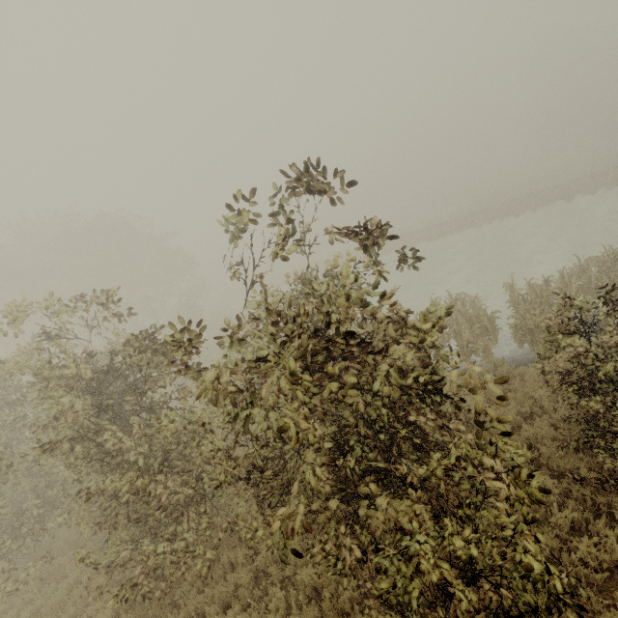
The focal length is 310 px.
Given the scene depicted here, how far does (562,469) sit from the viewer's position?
263 inches

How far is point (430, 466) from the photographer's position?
141 inches

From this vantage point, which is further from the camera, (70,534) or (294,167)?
(70,534)

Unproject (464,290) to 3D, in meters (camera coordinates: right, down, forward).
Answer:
(10.05, -1.21, 19.92)

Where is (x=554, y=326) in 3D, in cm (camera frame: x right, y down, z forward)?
(447, 33, 562)

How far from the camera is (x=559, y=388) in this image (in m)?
4.83

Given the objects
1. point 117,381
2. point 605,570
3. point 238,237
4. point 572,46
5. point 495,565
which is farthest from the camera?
point 572,46

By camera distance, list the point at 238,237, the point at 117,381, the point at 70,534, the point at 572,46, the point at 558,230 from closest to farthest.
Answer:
1. the point at 238,237
2. the point at 117,381
3. the point at 70,534
4. the point at 558,230
5. the point at 572,46

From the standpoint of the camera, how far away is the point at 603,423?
525cm

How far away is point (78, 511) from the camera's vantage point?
20.5ft

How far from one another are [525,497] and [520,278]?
19315 mm

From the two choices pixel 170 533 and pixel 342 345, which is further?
pixel 170 533

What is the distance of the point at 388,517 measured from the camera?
3.51 m

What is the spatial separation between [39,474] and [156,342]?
676 centimetres

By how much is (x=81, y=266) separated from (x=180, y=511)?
85.8 ft

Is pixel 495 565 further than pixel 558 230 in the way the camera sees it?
No

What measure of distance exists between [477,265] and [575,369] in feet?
70.6

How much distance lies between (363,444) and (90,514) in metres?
5.93

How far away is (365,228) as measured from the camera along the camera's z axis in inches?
145

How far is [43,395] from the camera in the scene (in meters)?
6.13
